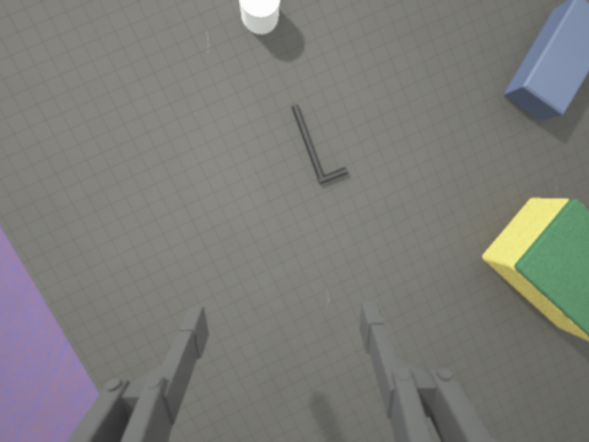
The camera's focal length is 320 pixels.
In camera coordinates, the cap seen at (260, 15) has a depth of 21.2cm.
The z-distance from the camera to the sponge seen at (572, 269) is 23.1cm.
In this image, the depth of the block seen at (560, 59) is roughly 23.5cm.
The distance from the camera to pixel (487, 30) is 25.1cm.
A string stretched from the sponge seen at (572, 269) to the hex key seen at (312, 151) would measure 21.0cm.
